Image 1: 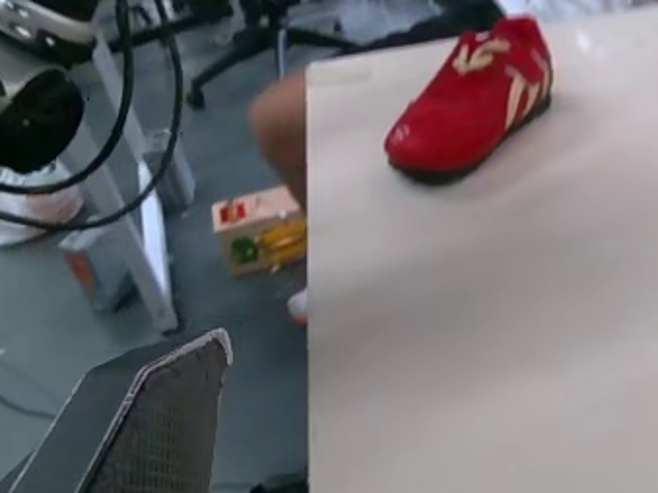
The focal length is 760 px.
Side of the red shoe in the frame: right.
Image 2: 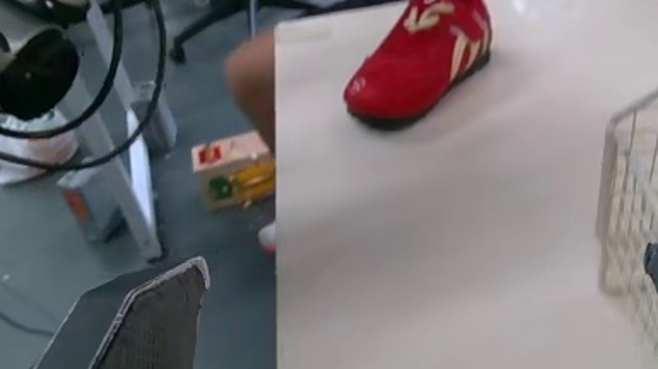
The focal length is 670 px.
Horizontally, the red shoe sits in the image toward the right.
